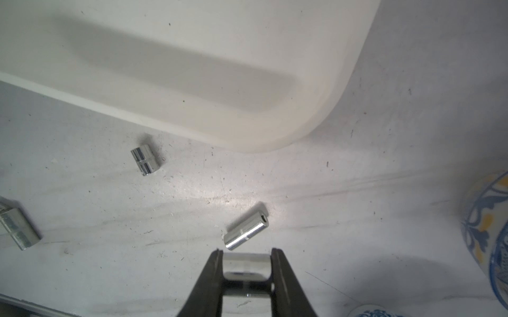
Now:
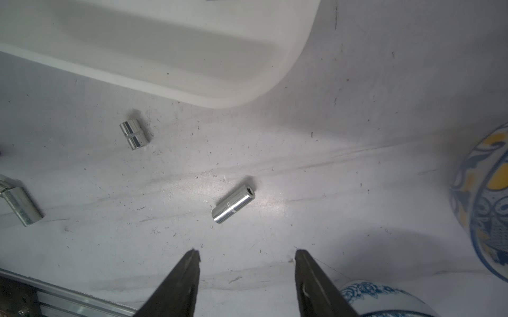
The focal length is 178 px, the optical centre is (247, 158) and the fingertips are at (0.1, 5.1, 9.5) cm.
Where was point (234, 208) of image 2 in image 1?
[248, 235]
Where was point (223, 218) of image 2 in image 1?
[235, 245]
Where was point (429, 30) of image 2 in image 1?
[444, 70]
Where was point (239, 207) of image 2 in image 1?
[252, 234]
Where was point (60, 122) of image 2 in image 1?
[64, 143]
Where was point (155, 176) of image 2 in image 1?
[165, 200]
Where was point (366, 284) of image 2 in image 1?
[380, 313]
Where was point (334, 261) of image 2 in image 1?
[344, 286]
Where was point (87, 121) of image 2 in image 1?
[94, 143]
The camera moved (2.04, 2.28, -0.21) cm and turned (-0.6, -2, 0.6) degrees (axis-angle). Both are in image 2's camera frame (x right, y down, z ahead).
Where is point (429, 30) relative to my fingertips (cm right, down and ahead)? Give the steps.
Match in image 1: (444, 70)
Lens distortion: small
Without the rotation = (444, 70) rotated by (0.6, 2, -0.6) degrees = (459, 62)
Disparity in y = 62 - 30 = 32 px
Pixels from centre = 62 - 158 = -96 px
Depth = (focal length * move down - pixels from centre * move ahead) / disparity = (178 * 2.28 - (-96) * (-0.21)) / 32 = (405.84 - 20.16) / 32 = 385.68 / 32 = 12.1 cm
Right of the camera ~ 12.4 cm
Down from the camera ~ -8.2 cm
Offset = (right, down, depth) - fingertips = (12.4, -8.2, 12.1) - (0.1, 5.1, 9.5) = (12.3, -13.3, 2.6) cm
Between the fingers? no
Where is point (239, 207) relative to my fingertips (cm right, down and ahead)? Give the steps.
Match in image 1: (252, 234)
Lens distortion: small, but non-square pixels can throw off triangulation
Depth by eye ~ 18.4 cm
Right of the camera ~ -0.9 cm
Down from the camera ~ 4.7 cm
Offset = (right, down, depth) - fingertips = (-0.9, 4.7, 18.4) - (0.1, 5.1, 9.5) = (-1.0, -0.4, 8.9) cm
Between the fingers? no
